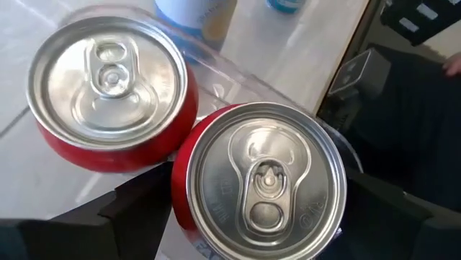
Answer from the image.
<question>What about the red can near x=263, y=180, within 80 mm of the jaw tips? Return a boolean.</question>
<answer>True</answer>
